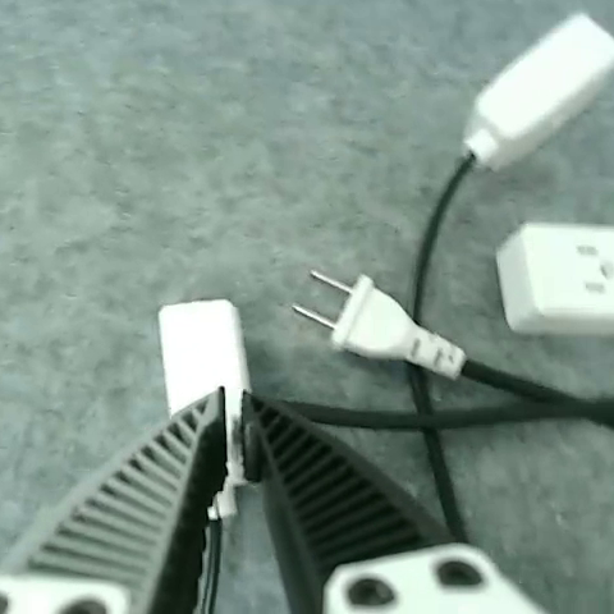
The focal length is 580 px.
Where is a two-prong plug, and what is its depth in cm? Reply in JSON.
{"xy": [372, 329], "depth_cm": 17.6}
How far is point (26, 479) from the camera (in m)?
0.170
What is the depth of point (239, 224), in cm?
20.1
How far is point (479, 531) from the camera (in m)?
0.168
